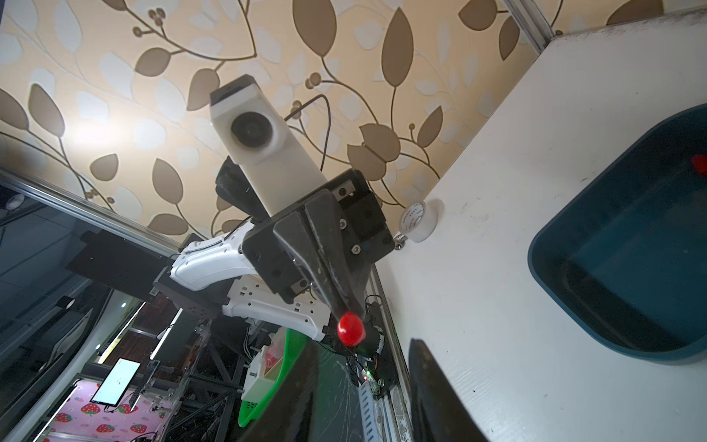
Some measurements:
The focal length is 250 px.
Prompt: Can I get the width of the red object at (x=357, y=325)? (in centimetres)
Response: 1.4 cm.

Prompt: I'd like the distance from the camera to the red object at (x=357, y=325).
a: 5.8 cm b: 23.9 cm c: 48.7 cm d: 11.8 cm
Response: d

